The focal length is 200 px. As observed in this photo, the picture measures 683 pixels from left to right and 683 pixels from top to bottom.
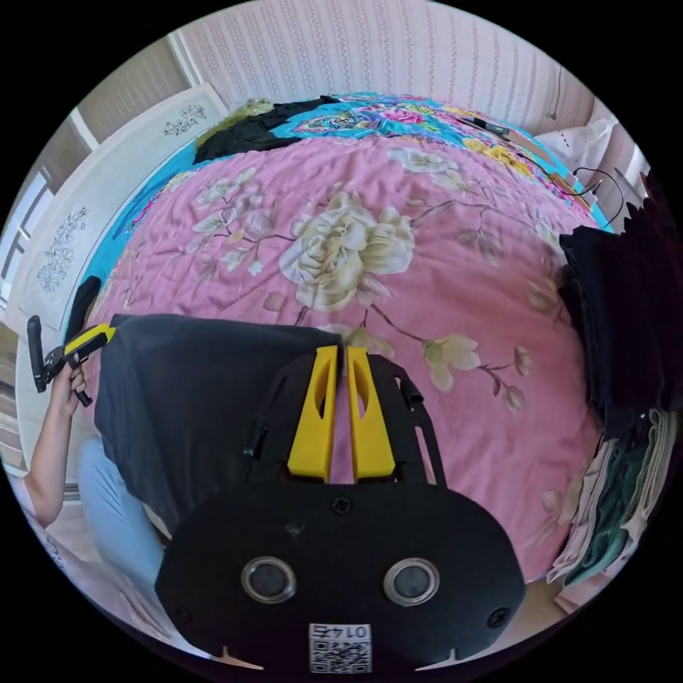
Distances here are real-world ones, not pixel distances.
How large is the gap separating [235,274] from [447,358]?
285mm

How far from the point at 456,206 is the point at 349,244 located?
17.7 cm

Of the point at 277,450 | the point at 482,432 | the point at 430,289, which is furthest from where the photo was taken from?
the point at 430,289

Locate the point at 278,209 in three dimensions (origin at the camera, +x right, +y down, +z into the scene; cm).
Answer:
(-10.5, -22.6, 26.9)

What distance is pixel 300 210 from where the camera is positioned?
26.1cm

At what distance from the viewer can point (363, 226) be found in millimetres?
239

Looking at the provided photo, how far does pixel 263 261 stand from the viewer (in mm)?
245

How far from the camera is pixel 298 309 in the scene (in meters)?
0.219

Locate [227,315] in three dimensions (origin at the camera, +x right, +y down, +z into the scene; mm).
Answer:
(-150, -43, 231)

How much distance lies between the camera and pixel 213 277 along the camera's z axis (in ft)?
0.820

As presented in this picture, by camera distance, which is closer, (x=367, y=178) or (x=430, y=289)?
(x=430, y=289)

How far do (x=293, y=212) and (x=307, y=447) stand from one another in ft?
1.056

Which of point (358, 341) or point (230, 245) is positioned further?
point (230, 245)

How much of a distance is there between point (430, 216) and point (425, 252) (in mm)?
70

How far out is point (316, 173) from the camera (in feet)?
0.908

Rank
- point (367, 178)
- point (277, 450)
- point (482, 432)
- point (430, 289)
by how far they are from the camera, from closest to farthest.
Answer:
point (277, 450) → point (482, 432) → point (430, 289) → point (367, 178)

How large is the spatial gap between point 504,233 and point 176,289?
1.716ft

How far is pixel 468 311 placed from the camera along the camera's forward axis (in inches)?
7.42

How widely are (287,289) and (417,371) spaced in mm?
171

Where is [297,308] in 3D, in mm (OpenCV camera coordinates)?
(-52, -46, 219)

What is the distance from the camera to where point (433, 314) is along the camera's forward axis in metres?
0.191

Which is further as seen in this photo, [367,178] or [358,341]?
[367,178]

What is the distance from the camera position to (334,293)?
0.216 meters
